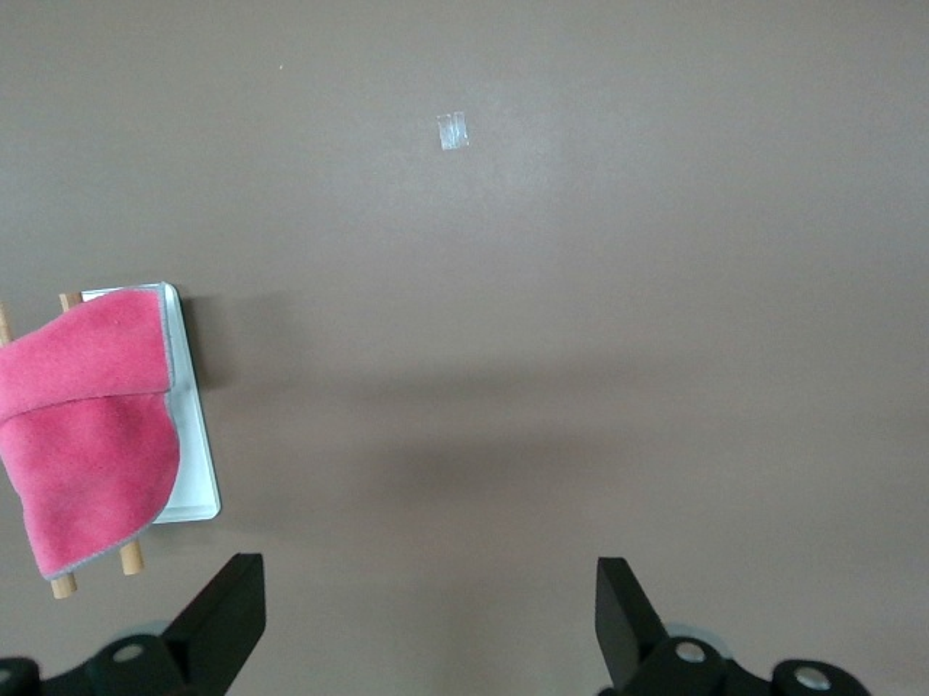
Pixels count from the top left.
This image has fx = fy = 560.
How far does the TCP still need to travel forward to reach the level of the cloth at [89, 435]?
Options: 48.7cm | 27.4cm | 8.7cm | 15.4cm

27.4cm

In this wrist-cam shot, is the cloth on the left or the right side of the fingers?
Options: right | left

left

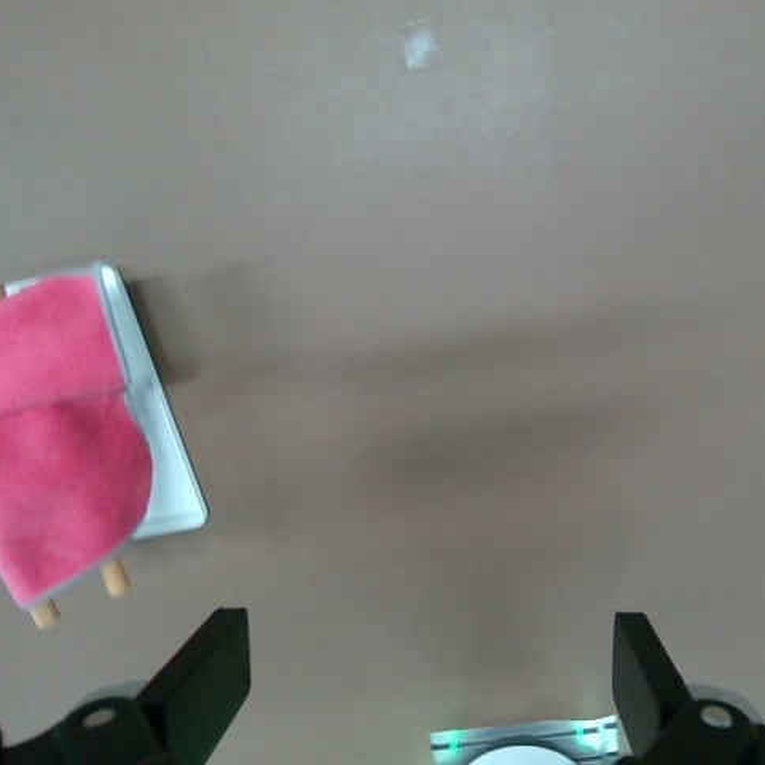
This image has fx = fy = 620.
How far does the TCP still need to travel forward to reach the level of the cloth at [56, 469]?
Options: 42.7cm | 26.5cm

26.5cm

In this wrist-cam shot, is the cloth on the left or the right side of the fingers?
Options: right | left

left

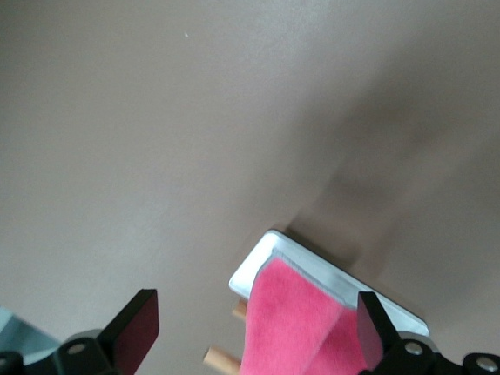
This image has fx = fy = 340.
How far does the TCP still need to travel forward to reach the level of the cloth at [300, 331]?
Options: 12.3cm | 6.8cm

12.3cm

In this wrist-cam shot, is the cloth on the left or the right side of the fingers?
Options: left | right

right

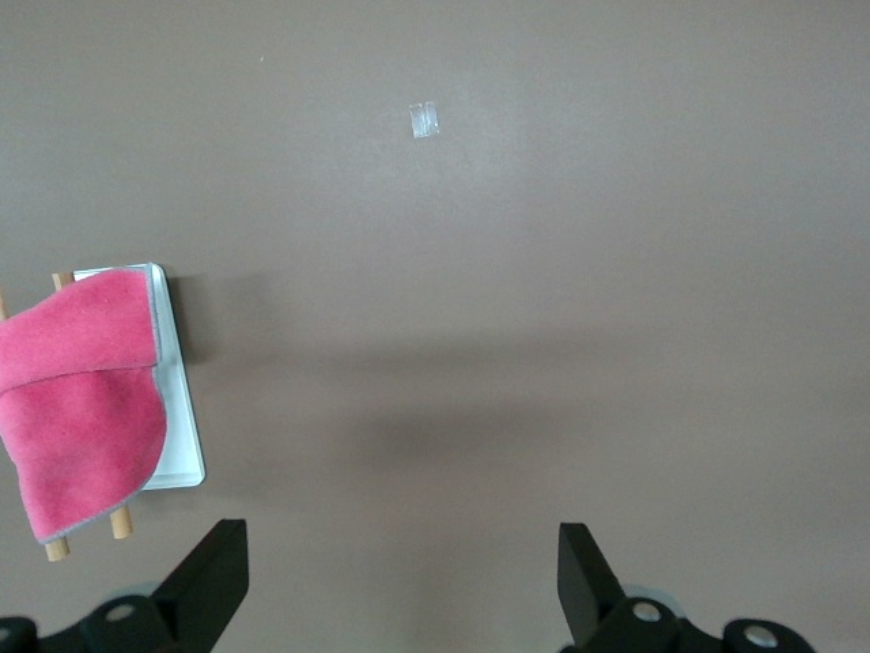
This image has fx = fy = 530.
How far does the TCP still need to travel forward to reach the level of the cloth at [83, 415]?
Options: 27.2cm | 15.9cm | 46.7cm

27.2cm

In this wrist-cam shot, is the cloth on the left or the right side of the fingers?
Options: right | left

left

